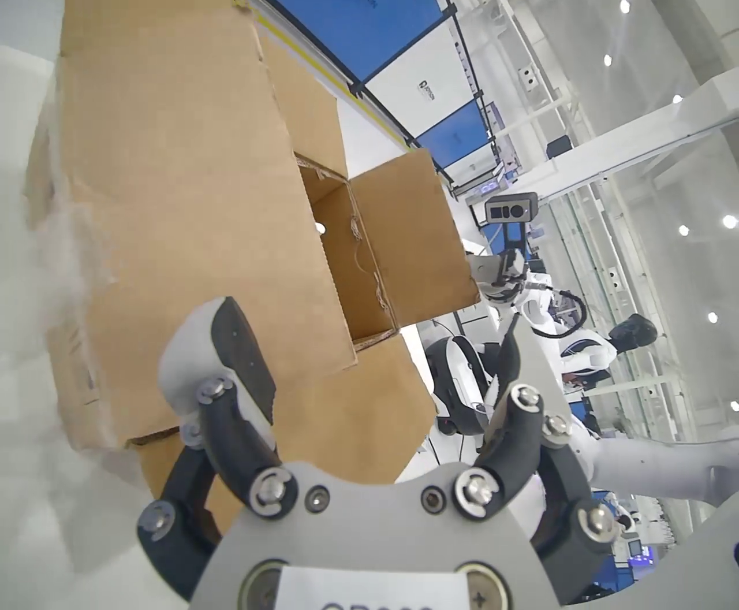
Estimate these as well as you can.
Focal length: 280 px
| lens-to-point (577,274) distance | 5.92 m |
| range point (664,182) to point (465,83) | 4.66 m |
| more distant: point (323,483) or point (664,182) | point (664,182) |
| point (185,478) depth | 0.07 m |
| point (465,83) distance to camera | 3.08 m |
